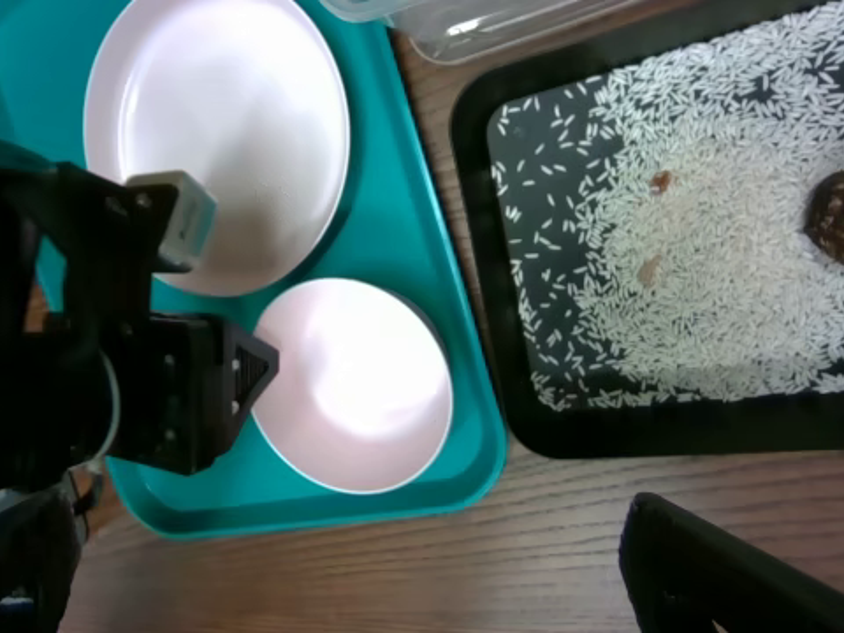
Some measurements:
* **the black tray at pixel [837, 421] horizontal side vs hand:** right
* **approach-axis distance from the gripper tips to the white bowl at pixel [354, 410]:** 0.230 meters
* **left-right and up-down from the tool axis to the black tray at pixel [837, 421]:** right: 0.221 meters; down: 0.079 meters
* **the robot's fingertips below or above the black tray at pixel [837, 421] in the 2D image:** below
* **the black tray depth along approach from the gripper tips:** 0.143 meters
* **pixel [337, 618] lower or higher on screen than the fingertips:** lower
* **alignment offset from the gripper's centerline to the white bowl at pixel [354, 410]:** right: 0.003 meters; down: 0.133 meters
